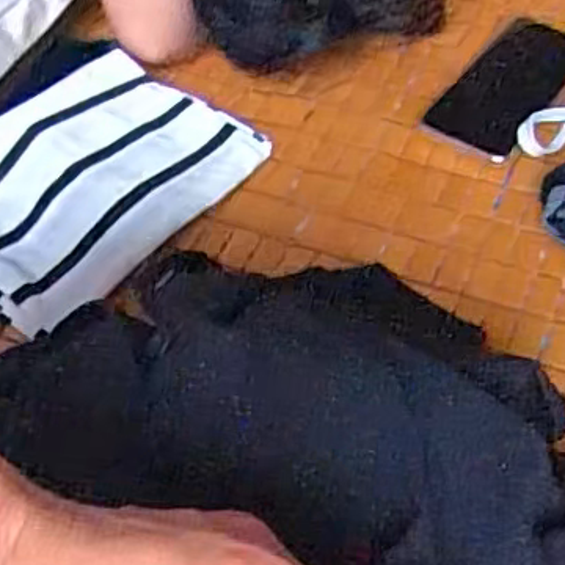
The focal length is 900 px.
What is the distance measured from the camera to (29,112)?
26.33 inches

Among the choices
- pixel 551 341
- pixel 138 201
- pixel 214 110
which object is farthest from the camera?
pixel 214 110

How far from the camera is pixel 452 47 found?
28.97 inches

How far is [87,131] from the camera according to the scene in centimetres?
65.4

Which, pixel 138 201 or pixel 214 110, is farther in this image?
pixel 214 110

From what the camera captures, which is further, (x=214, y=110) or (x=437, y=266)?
(x=214, y=110)

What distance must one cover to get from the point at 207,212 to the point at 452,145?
0.188 metres

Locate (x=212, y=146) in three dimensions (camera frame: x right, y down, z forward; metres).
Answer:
(-0.051, -0.100, 0.659)

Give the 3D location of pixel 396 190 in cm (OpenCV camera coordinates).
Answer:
(8.3, -6.7, 64.5)

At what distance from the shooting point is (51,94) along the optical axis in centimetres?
67.2

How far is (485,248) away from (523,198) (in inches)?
2.13

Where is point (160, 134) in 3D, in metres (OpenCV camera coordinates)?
(-0.087, -0.107, 0.648)

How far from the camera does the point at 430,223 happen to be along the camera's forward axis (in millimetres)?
623

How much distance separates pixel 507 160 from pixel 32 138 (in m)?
0.336

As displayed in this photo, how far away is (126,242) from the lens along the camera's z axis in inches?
23.93

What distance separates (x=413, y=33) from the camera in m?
0.744

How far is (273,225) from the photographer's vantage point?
0.629 meters

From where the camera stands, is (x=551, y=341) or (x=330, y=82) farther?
(x=330, y=82)

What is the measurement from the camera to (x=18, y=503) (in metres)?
0.264

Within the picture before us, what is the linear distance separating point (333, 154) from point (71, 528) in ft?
1.486

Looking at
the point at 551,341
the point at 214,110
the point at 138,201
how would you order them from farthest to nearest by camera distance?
the point at 214,110, the point at 138,201, the point at 551,341

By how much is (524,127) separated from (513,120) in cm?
1.1

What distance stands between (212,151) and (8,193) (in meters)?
0.144
